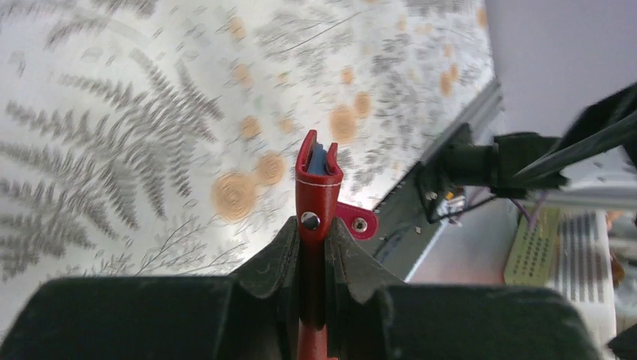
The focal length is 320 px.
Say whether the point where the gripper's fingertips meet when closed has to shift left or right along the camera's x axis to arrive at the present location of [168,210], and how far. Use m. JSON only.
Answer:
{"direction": "left", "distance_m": 0.102}

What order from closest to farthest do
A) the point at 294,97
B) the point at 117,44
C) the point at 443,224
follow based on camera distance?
the point at 117,44, the point at 294,97, the point at 443,224

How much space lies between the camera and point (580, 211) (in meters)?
0.76

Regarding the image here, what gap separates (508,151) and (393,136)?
151mm

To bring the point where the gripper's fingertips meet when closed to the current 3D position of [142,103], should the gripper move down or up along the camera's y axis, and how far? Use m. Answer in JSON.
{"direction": "up", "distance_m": 0.070}

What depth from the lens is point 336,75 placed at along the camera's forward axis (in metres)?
0.34

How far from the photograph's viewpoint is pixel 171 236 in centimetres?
22.3

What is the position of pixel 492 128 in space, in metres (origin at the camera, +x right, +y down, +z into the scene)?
(0.360, -0.115, 0.670)

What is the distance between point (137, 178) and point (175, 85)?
0.224 feet

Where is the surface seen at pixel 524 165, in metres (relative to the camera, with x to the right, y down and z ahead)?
(0.261, -0.023, 0.408)

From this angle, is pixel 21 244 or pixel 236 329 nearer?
pixel 236 329

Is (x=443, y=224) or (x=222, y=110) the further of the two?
(x=443, y=224)

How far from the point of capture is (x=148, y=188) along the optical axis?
21.2cm

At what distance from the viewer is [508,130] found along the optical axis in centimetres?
74.0

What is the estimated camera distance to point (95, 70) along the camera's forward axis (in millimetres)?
189

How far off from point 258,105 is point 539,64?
0.63m

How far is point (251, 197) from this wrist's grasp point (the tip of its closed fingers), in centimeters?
13.1

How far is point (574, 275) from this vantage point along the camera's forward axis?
662 millimetres

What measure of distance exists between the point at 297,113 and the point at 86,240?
189 millimetres

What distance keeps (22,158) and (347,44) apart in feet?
0.95

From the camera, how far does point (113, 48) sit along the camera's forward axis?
0.20 m

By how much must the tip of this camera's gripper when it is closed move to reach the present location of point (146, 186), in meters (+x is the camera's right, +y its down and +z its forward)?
(-0.112, -0.017, 0.062)

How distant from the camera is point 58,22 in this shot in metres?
0.18

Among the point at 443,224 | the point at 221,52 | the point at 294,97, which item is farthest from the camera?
the point at 443,224

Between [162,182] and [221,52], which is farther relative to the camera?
[221,52]

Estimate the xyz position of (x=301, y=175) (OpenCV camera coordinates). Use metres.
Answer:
(-0.006, -0.003, 0.107)

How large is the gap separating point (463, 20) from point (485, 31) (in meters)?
0.11
